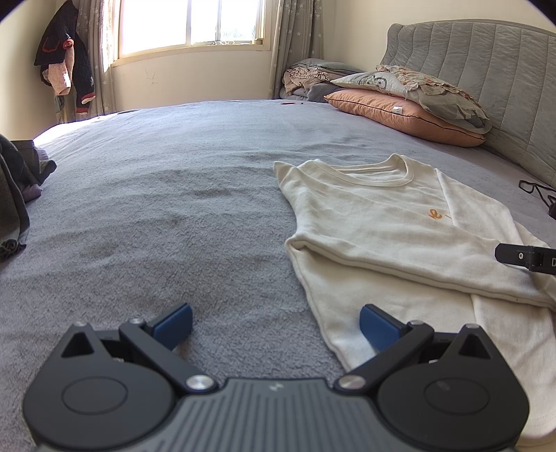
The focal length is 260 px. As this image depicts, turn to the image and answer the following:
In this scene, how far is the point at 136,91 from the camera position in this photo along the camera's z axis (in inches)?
69.99

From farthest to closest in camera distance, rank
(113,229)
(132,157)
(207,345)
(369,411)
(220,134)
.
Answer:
1. (220,134)
2. (132,157)
3. (113,229)
4. (207,345)
5. (369,411)

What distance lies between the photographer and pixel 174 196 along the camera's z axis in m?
0.257

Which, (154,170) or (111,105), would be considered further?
(111,105)

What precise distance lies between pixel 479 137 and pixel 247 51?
2.035 metres

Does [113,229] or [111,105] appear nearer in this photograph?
[113,229]

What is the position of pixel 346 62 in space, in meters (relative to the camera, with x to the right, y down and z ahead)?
(0.606, -1.579, 1.782)

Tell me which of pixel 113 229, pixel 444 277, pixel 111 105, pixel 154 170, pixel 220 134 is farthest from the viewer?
pixel 111 105

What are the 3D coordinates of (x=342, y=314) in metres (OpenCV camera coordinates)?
(0.038, 0.040, 0.143)

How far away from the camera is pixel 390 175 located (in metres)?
0.332

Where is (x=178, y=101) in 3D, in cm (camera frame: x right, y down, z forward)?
(-86.9, -128.0, 194.4)

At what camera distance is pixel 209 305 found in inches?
5.79

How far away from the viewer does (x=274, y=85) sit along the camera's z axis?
1955 millimetres

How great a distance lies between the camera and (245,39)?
1862mm

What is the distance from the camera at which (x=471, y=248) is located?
0.639 ft

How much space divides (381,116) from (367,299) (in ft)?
2.715

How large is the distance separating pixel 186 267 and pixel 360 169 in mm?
273

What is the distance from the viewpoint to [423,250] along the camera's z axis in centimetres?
19.3

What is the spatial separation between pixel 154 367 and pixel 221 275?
0.105 meters

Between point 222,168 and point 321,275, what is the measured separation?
0.693ft

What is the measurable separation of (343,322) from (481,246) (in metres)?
0.182

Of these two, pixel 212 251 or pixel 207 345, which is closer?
pixel 207 345

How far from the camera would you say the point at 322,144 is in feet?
1.491
